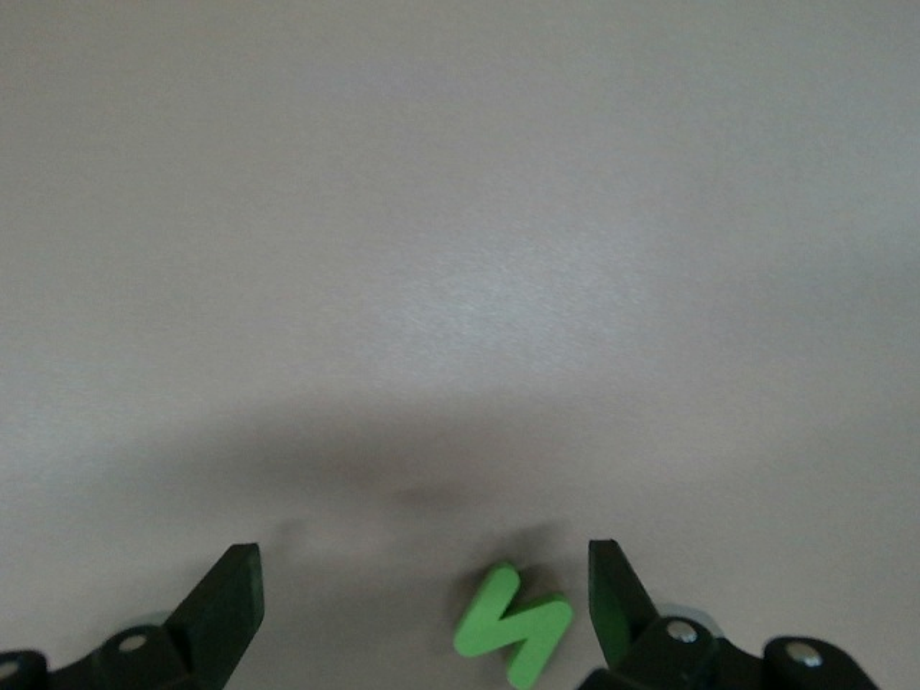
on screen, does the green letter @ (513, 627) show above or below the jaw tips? Below.
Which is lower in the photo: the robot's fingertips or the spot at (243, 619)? The spot at (243, 619).
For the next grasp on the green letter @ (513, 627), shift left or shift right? Right.
